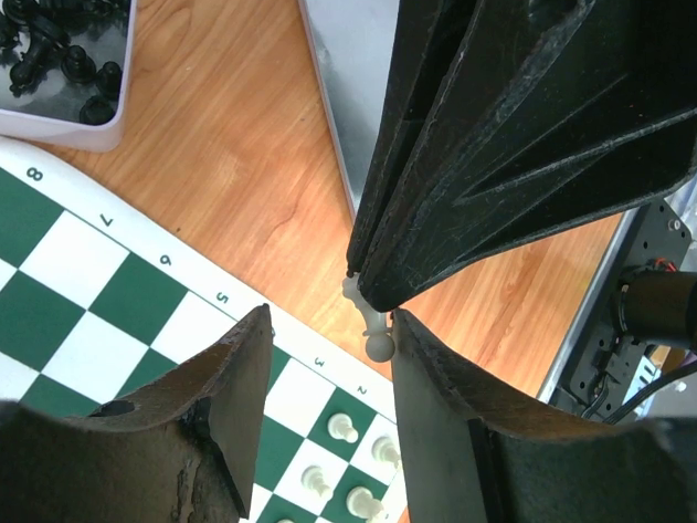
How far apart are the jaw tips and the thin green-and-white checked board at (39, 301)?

About 16.9 centimetres.

